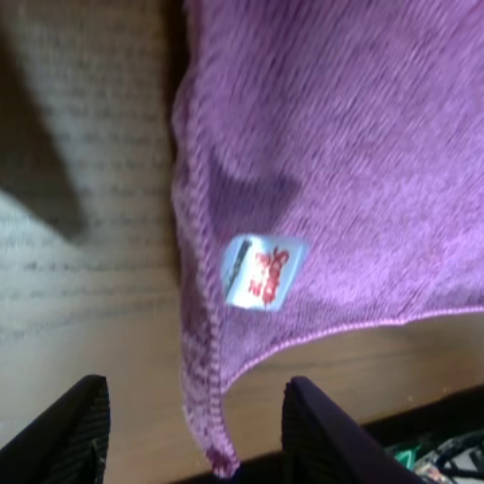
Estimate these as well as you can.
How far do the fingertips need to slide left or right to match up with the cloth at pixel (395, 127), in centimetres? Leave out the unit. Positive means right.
5.0
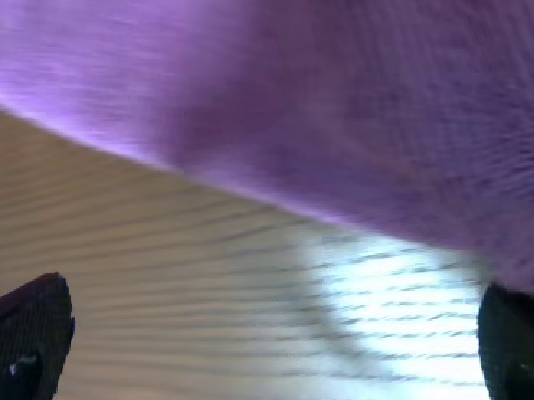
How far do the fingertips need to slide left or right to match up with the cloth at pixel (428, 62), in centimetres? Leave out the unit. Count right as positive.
3.3
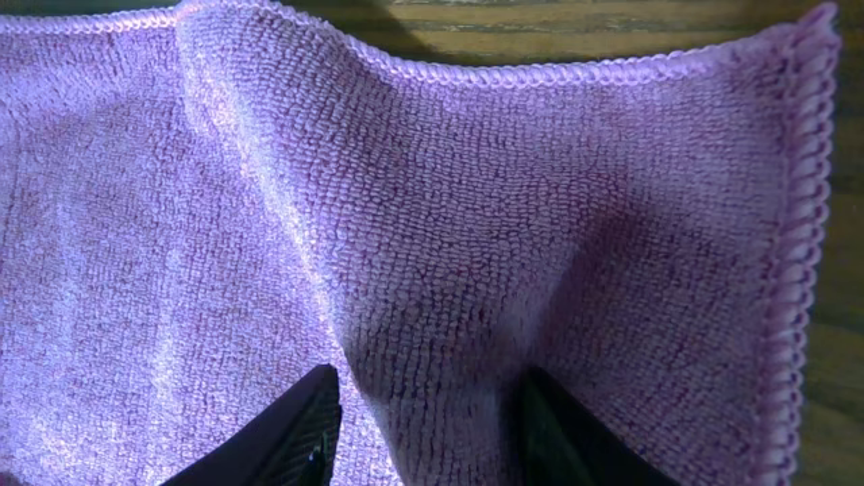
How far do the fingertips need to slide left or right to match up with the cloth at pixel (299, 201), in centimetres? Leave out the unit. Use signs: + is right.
-2.9
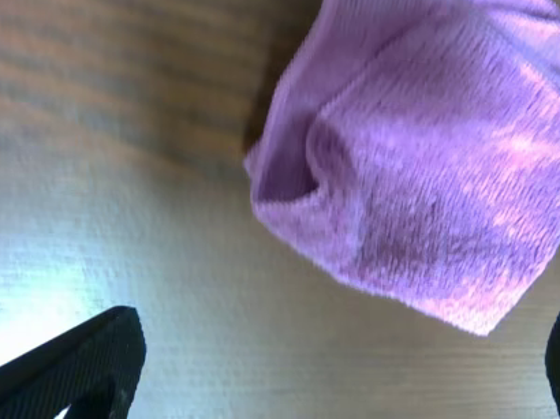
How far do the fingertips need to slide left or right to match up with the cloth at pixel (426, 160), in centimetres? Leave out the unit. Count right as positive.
3.7
